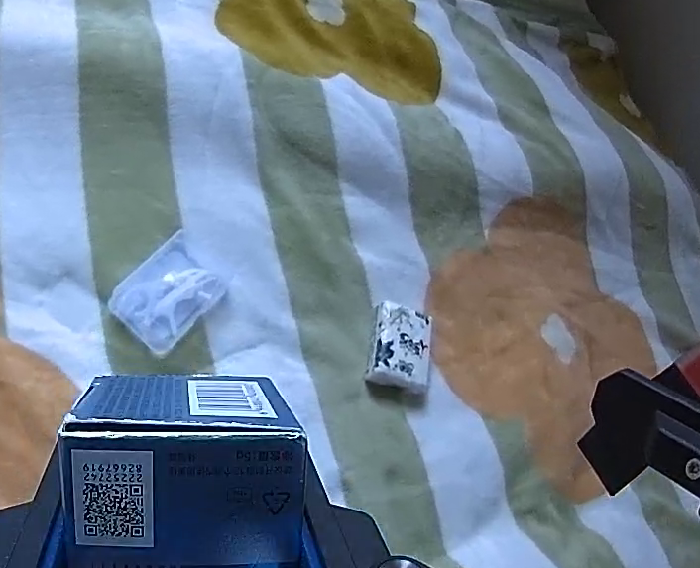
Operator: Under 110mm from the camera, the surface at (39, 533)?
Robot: Yes.
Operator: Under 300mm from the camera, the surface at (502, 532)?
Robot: No.
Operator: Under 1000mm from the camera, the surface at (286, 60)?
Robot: Yes.
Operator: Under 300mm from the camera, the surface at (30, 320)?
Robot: No.
